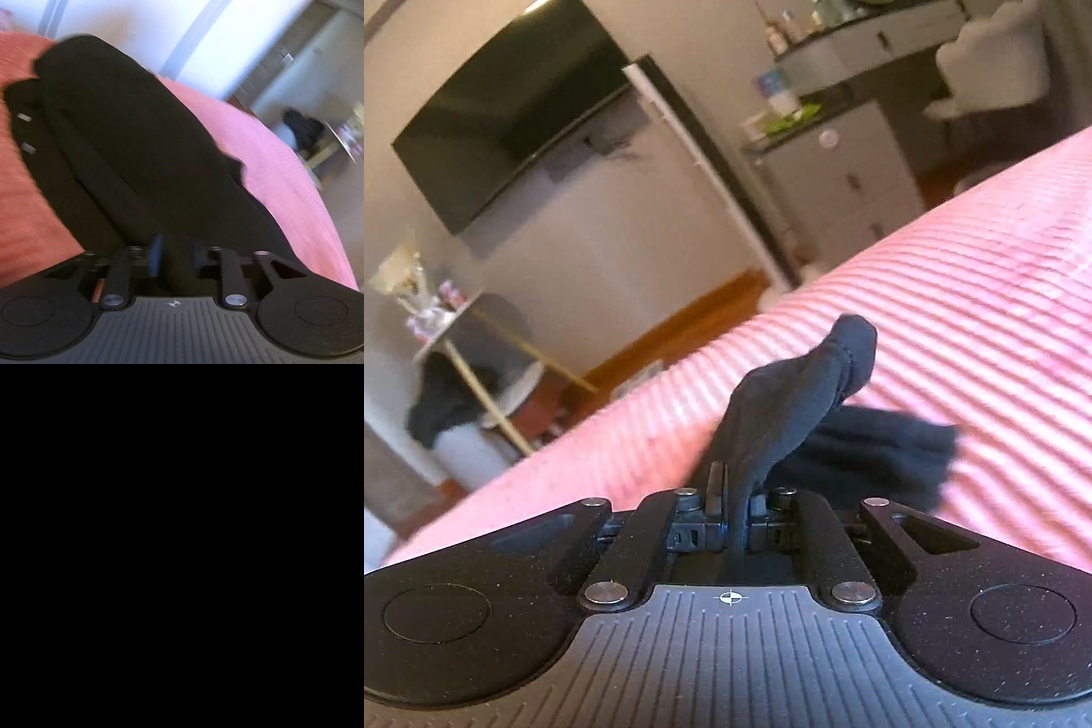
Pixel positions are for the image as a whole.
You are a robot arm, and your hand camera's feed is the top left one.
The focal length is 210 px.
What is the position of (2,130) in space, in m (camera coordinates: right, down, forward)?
(-0.209, -0.064, 0.178)

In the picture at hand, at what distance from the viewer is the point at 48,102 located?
8.37 inches

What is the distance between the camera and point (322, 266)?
1.318 feet

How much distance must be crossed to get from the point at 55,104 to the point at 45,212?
13.8cm

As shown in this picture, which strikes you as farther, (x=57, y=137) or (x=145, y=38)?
(x=145, y=38)

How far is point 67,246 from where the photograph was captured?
0.159 metres

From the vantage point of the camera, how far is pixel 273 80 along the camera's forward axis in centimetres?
247.1

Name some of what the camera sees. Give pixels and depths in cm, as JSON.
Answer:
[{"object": "pink ribbed bedspread", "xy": [278, 168], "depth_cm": 57.4}]

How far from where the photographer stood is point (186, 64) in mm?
1259

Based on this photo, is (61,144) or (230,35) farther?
(230,35)

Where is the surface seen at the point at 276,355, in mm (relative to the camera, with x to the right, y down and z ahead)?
(24, 43, 36)

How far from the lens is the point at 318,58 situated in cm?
192.6

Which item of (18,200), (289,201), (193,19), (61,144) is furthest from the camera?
(193,19)

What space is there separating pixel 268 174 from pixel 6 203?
1.697 feet

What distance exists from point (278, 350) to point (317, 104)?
8.525 feet

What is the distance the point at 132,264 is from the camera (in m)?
0.087

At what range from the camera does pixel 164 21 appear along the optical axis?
983 mm

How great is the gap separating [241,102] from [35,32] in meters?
2.728
